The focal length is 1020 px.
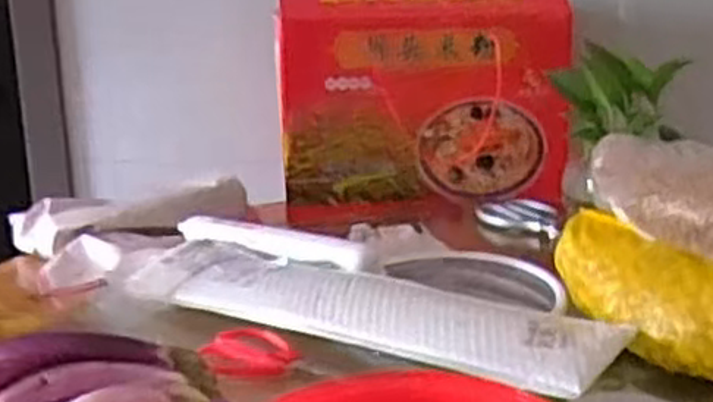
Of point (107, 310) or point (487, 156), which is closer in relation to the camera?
point (107, 310)

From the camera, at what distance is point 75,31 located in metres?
1.574

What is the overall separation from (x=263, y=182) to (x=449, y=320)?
77.8 cm

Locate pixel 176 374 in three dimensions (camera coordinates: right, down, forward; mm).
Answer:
(-131, 127, 750)

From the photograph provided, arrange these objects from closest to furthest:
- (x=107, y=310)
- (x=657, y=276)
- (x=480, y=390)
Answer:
1. (x=480, y=390)
2. (x=657, y=276)
3. (x=107, y=310)

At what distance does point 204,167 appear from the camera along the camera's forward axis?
1.601 metres

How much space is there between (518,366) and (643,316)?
4.60 inches

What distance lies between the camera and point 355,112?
1.324 metres

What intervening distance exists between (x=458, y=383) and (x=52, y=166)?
1.218 meters

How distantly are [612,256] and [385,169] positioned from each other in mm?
521

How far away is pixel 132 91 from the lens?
5.230 ft

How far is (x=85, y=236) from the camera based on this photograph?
122.2 centimetres

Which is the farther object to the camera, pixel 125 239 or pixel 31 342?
pixel 125 239

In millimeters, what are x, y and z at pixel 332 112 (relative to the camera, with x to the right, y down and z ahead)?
(-31, -114, 1318)

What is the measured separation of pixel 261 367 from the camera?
0.840m

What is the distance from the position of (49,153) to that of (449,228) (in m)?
0.654

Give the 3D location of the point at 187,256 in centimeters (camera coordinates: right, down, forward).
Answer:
(-17.1, 5.6, 104.1)

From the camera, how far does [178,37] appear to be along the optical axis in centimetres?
158.0

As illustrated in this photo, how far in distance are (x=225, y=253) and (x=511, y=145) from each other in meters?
0.460

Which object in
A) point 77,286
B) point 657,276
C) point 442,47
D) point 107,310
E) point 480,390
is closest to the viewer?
point 480,390

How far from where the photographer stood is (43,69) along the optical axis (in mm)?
1577

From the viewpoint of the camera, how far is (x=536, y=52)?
131.0 centimetres

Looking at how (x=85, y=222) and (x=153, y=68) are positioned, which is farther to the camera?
(x=153, y=68)
